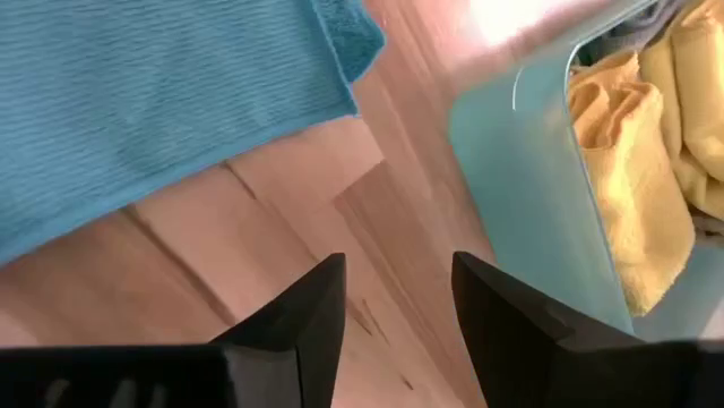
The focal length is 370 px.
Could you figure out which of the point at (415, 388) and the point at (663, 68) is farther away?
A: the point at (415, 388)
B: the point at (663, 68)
B
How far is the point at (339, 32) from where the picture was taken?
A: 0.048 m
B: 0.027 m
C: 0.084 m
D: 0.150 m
D
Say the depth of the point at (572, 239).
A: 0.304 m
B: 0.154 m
B
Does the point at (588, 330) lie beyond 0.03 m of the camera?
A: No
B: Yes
B
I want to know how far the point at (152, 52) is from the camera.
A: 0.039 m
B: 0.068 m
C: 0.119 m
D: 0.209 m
C
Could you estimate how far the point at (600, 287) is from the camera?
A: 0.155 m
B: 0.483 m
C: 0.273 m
A
